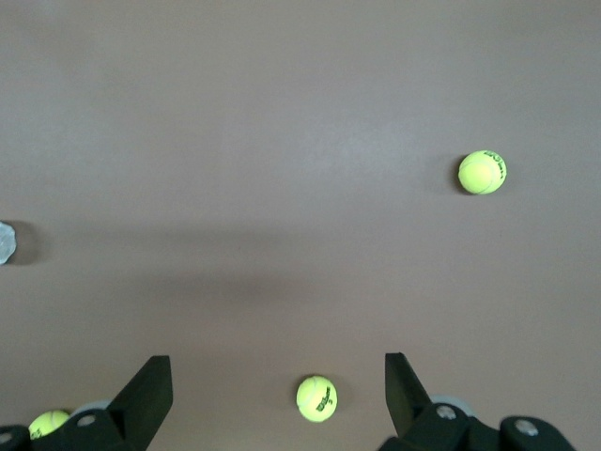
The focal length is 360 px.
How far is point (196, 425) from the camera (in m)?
0.65
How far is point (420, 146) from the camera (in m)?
0.58
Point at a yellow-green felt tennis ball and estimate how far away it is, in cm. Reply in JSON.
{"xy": [315, 395], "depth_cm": 58.6}
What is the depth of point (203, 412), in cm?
64.4
